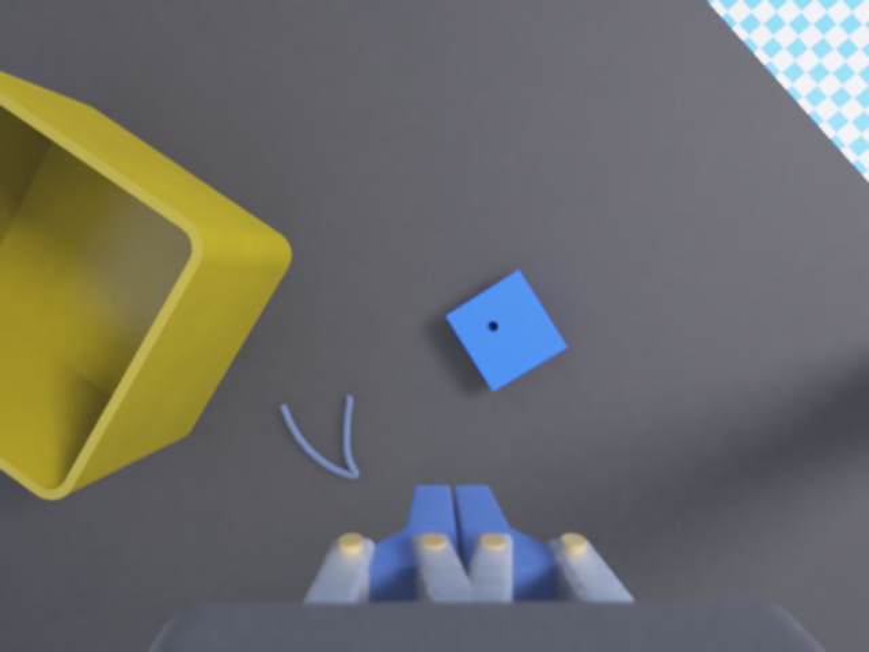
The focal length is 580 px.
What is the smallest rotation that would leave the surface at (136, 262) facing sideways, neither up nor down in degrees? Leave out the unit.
90

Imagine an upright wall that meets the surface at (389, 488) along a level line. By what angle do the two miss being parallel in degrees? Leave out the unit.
90

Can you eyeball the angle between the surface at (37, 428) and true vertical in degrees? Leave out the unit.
0

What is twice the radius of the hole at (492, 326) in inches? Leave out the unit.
0.3

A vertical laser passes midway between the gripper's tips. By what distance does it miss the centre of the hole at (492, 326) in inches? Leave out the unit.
0.9

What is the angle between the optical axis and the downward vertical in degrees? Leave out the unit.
10

